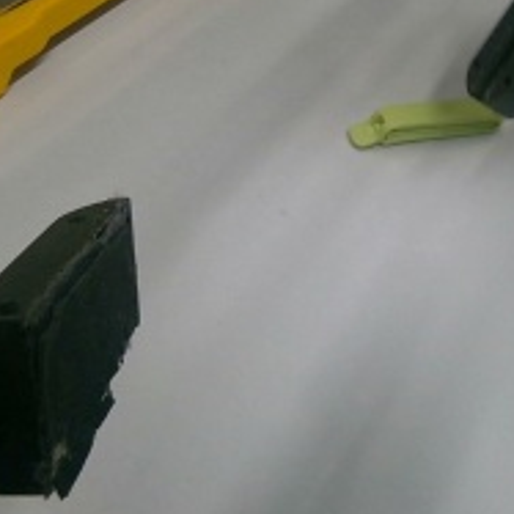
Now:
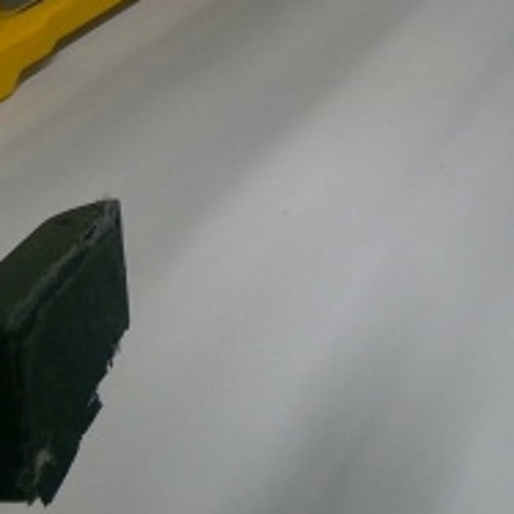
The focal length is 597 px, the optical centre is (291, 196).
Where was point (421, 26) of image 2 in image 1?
[423, 14]
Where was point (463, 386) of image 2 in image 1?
[467, 388]
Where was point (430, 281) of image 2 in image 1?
[433, 280]
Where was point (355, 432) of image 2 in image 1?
[358, 438]
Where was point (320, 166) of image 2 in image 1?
[319, 162]
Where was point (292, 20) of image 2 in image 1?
[290, 11]
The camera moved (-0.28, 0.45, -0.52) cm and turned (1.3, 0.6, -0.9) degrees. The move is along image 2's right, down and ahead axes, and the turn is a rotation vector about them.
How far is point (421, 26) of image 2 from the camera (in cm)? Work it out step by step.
Match in image 1: (423, 14)
Lens distortion: small
Without the rotation = (423, 14) rotated by (-1.3, -0.6, 0.9) degrees = (418, 31)
Disparity in y = 31 - 26 = 5 px, too small to triangulate
Depth by eye ~ 32.3 cm
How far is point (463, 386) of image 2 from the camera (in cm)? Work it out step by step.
Match in image 1: (467, 388)
Lens distortion: small
Without the rotation = (467, 388) rotated by (-1.3, -0.6, 0.9) degrees = (458, 405)
Disparity in y = 405 - 386 = 19 px
Pixels from centre = 405 - 196 = 209 px
Depth = (focal length * move down - pixels from centre * move ahead) / disparity = (597 * 0.45 - 209 * (-0.52)) / 19 = (268.65 - (-108.68)) / 19 = 377.33 / 19 = 19.9 cm
